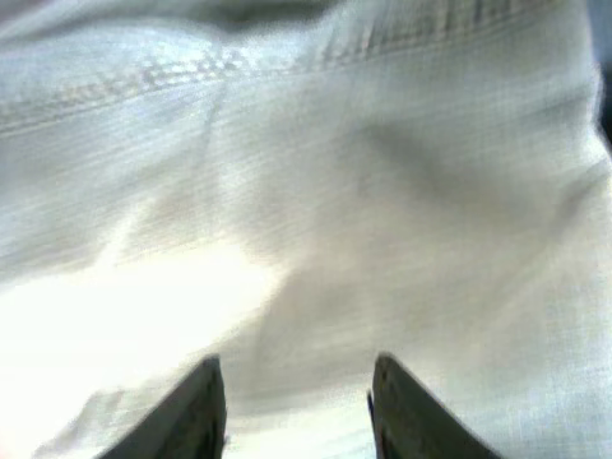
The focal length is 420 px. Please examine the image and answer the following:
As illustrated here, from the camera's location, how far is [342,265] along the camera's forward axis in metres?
0.16

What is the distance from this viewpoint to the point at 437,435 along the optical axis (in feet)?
0.20

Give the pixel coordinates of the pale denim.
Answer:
(314,191)

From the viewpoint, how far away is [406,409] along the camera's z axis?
68 mm

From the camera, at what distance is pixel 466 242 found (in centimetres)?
16.1

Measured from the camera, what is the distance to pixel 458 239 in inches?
6.34
